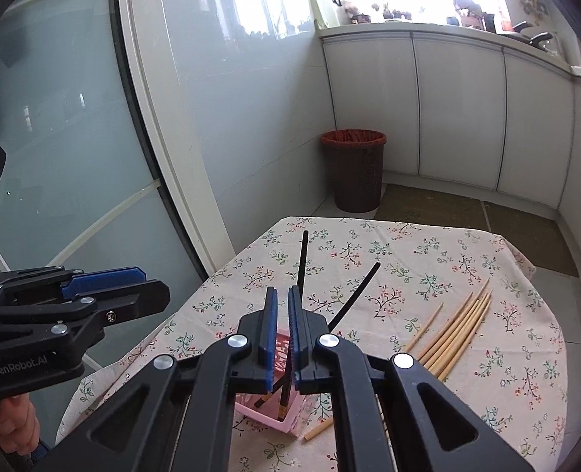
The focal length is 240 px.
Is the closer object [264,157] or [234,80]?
[234,80]

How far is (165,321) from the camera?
1.063 feet

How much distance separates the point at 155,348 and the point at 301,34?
40.93 inches

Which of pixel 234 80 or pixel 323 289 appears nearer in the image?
pixel 323 289

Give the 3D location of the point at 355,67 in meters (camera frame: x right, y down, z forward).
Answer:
(0.284, -0.716, 0.807)

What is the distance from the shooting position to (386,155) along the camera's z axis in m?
0.992

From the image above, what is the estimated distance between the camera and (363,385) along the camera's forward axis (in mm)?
56

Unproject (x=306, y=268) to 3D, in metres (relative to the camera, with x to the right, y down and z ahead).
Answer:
(0.026, 0.051, 0.376)

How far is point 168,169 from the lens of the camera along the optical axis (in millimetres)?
307

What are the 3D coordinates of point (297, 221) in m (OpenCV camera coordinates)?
(0.015, -0.030, 0.487)

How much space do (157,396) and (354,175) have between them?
0.892 metres

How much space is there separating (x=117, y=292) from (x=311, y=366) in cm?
9.5

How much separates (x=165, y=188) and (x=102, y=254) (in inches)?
5.31

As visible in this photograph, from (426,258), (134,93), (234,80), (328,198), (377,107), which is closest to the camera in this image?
(134,93)

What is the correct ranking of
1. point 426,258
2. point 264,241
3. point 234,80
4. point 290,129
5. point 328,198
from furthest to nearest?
1. point 328,198
2. point 290,129
3. point 234,80
4. point 264,241
5. point 426,258

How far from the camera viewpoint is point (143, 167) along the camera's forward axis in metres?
0.286

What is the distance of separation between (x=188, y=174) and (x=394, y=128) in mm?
904

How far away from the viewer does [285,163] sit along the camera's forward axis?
76.6 cm

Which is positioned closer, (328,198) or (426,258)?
(426,258)

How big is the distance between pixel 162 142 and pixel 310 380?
34.1 centimetres

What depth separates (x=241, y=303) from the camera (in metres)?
0.339

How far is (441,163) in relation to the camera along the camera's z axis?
86.8 cm

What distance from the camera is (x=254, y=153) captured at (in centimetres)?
63.1
